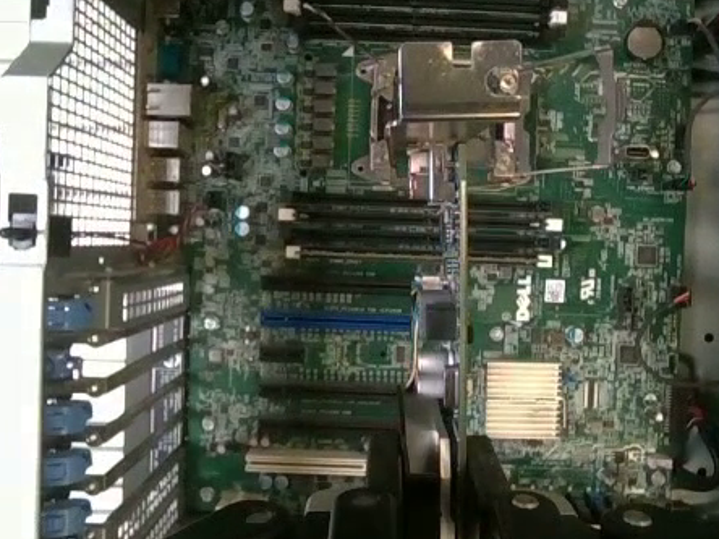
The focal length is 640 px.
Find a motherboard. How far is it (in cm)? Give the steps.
Pixel: (353, 279)
Edge pixels: (186, 237), (683, 221)
Apparent span = sqrt((683 - 186)^2 + (237 - 221)^2) = 497 px
Real span: about 28.5 cm
Distance from the camera = focal length * real span / apparent span = 640 * 28.5 / 497 = 36.7 cm
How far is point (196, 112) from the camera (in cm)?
35.0
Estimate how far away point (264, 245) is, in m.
0.366
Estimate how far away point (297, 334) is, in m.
0.367
